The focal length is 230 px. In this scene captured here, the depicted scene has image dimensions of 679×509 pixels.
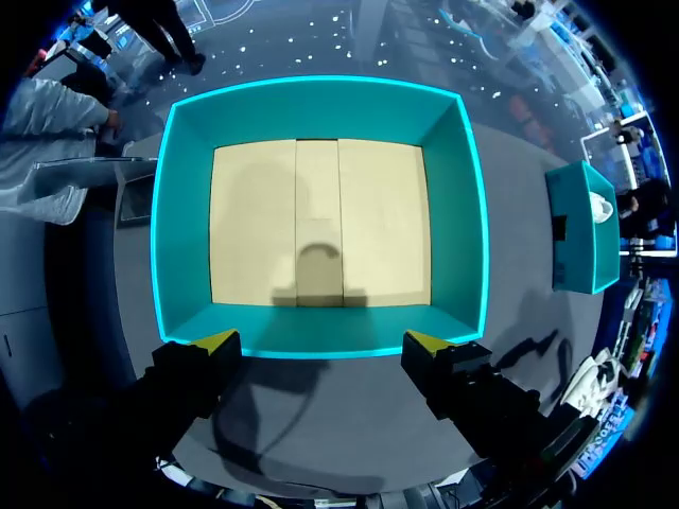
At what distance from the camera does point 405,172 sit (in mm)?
332

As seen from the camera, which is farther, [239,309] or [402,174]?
[402,174]

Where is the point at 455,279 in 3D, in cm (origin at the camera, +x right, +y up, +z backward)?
(16.2, -3.3, -26.3)

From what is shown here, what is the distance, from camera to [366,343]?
0.700ft

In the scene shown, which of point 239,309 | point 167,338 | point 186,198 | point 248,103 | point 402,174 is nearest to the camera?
point 167,338

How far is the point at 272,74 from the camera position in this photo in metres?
0.327

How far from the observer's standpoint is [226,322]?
251 mm

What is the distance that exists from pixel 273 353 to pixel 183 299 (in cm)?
15.0

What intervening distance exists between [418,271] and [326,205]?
176 millimetres

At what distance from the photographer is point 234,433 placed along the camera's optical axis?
33.4cm

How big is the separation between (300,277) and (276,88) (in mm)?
258

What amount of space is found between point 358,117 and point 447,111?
0.409 feet

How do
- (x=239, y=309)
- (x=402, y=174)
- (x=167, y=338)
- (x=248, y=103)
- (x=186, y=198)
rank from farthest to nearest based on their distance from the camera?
(x=402, y=174) → (x=239, y=309) → (x=186, y=198) → (x=248, y=103) → (x=167, y=338)

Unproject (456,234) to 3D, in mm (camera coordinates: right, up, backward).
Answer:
(160, 25, -257)

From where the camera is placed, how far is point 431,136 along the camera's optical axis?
0.948 feet

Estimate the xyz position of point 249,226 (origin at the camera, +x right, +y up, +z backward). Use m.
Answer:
(-0.125, 0.042, -0.324)

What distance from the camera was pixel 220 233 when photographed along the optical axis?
32.3 centimetres

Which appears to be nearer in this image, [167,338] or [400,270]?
[167,338]

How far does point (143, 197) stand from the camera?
321 millimetres

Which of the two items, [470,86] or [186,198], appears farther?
[470,86]

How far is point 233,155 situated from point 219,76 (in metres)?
0.232

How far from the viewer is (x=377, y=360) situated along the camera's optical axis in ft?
1.118

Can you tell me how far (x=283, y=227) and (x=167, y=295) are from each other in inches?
7.50
